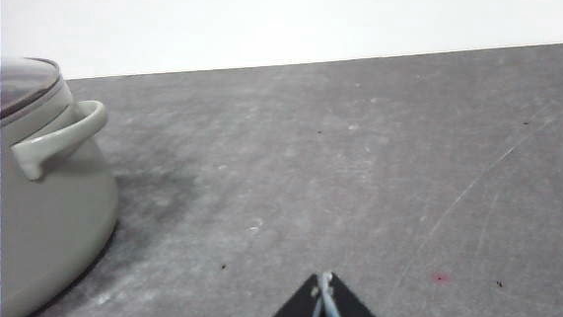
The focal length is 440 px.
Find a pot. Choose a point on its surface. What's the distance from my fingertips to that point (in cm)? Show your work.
Where the fingertips would meet: pixel (322, 284), depth ≈ 13.4 cm
Pot: pixel (60, 196), depth ≈ 29.8 cm
Ahead = object depth - fingertip depth = 29.8 - 13.4 = 16.4 cm
Right of the fingertips ≈ -17.5 cm
Down from the fingertips ≈ -2.8 cm
Distance = sqrt(ahead^2 + right^2 + down^2) = sqrt(16.4^2 + (-17.5)^2 + (-2.8)^2) = 24.1 cm
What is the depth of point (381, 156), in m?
0.453
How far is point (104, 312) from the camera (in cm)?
31.1
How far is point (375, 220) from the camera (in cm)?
36.2
